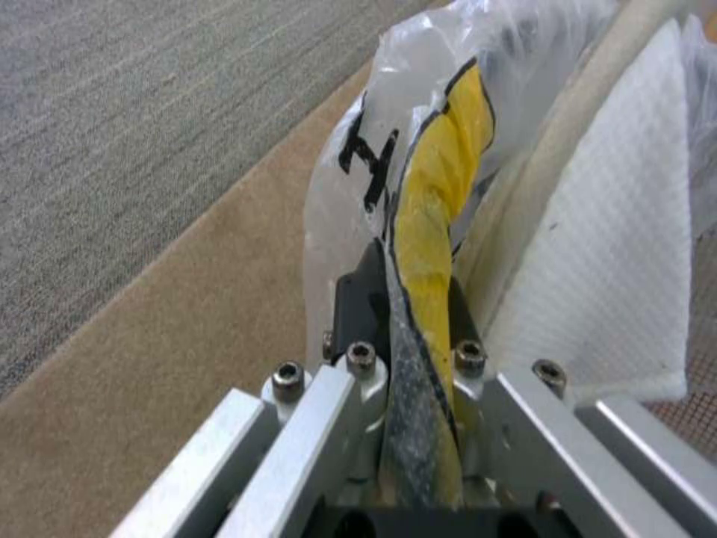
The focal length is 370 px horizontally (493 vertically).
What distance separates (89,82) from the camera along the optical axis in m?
0.569

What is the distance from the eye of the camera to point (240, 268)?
472 mm

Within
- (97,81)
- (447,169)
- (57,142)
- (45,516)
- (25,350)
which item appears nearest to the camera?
(447,169)

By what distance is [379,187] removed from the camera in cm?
16.0

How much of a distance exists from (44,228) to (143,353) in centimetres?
18.9

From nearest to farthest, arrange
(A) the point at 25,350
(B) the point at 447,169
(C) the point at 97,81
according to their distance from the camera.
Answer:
(B) the point at 447,169
(A) the point at 25,350
(C) the point at 97,81

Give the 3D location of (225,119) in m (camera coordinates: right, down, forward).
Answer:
(-0.216, -0.181, 0.592)

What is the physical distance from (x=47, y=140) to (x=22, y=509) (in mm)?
372

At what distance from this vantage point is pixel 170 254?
1.514 feet

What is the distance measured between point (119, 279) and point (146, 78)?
302mm

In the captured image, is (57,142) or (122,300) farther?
(57,142)

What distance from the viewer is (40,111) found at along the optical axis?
0.524 meters

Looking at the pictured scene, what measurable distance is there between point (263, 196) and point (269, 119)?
5.28 inches

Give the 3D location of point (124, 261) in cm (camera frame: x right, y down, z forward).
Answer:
(-28.8, -0.6, 44.4)

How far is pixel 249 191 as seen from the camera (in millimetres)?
533

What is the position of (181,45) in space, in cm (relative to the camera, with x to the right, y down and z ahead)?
(-32.0, -30.1, 65.5)

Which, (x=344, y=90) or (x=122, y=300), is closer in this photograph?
(x=122, y=300)

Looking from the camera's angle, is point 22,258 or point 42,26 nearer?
point 22,258

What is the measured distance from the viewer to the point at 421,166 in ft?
0.399

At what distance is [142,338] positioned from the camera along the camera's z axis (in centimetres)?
40.6

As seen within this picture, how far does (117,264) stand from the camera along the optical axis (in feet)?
1.448

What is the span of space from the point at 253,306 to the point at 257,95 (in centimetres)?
32.3

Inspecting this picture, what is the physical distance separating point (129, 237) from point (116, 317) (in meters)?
0.088
